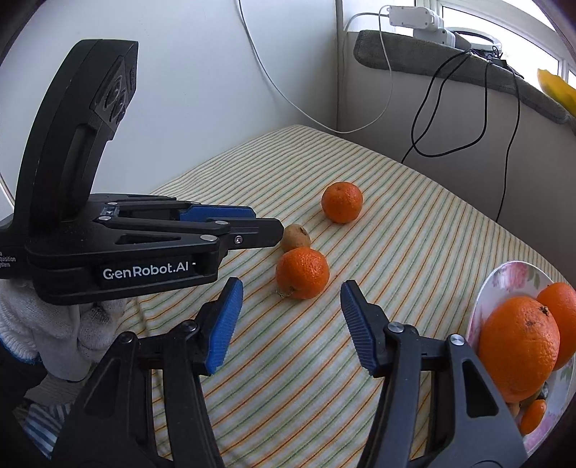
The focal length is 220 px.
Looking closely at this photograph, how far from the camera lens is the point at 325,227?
0.201 metres

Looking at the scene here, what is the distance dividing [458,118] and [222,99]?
37.3cm

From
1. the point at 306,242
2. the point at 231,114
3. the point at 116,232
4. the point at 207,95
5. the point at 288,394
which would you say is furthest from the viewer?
the point at 231,114

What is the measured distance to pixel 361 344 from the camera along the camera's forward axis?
0.074 meters

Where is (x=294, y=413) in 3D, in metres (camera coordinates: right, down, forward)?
(0.003, 0.109, 0.096)

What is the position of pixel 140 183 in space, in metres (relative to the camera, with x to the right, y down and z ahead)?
(-0.206, -0.061, 0.252)

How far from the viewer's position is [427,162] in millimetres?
336

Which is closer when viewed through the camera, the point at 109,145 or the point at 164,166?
the point at 109,145

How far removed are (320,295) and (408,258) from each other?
83mm

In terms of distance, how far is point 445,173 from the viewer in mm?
323

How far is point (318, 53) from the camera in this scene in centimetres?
32.6

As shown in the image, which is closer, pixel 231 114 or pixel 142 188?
pixel 142 188

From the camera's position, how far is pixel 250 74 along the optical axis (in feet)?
0.910

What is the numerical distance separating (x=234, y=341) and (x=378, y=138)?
0.437 m

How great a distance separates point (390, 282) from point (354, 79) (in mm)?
410

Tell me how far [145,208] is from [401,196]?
241mm

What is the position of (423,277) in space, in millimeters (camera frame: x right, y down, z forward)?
(110, 41, 154)

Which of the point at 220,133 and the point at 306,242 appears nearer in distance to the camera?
the point at 306,242

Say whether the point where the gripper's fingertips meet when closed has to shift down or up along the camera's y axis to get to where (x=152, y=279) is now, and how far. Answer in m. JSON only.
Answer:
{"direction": "up", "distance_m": 0.019}

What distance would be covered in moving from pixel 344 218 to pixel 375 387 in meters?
0.141

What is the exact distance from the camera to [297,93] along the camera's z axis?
356 mm

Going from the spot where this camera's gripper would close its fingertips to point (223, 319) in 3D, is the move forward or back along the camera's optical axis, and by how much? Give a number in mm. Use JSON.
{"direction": "back", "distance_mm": 48}

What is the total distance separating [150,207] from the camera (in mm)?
126

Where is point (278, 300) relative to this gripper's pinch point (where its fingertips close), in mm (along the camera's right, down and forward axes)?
(-9, 15, 24)

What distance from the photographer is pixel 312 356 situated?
0.122 m

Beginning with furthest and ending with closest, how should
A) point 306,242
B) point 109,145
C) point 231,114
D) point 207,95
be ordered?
1. point 231,114
2. point 207,95
3. point 109,145
4. point 306,242

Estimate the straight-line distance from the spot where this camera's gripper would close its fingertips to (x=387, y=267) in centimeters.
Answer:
8.6
